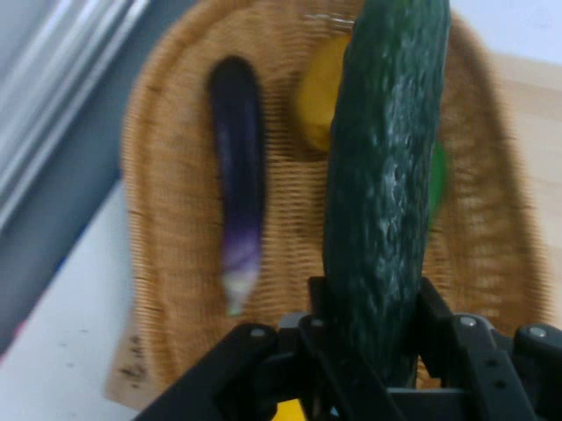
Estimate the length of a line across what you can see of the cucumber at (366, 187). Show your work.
Physical size: about 3.0 cm
Edge pixels: (327, 184), (428, 194)
Apparent size = sqrt((428 - 327)^2 + (194 - 184)^2) = 101 px
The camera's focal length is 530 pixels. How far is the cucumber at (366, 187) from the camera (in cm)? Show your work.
Depth = focal length * physical size / apparent size = 530 * 3.0 / 101 = 15.7 cm
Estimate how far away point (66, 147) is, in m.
0.658
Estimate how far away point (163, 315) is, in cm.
38.0
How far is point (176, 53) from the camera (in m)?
0.400
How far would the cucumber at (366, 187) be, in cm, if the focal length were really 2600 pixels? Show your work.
Depth = focal length * physical size / apparent size = 2600 * 3.0 / 101 = 77.2 cm
